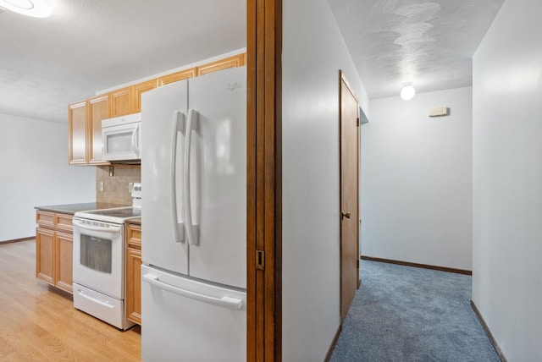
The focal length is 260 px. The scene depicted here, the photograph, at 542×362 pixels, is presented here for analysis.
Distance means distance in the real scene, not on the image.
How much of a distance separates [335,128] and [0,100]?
16.0 feet

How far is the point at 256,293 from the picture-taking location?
1120mm

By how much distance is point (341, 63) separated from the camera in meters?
2.12

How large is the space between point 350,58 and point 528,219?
185cm

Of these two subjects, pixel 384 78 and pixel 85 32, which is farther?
pixel 384 78

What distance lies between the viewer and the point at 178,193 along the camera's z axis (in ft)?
4.73

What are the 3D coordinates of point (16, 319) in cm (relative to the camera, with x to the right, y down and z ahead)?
(-225, 122, 231)

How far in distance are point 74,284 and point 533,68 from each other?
12.4 ft

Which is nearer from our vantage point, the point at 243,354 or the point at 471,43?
the point at 243,354

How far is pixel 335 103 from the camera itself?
1949mm

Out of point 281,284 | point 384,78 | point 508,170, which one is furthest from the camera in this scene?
point 384,78

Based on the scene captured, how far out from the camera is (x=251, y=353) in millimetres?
1144

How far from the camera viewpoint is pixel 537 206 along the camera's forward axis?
53.4 inches

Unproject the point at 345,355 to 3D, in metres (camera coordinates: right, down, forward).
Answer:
(0.53, 1.24, 1.85)

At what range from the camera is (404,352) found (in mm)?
1894

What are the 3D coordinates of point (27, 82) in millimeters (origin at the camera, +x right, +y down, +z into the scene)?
(-2901, -1175, 3109)

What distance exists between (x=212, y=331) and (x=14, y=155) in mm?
5815

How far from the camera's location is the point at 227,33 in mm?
2070

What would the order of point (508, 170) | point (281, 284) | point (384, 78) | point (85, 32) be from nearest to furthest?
point (281, 284) → point (508, 170) → point (85, 32) → point (384, 78)

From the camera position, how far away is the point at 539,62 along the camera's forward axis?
52.7 inches

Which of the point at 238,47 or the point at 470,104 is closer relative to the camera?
the point at 238,47

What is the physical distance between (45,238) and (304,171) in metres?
3.17

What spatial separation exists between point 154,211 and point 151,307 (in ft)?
1.91
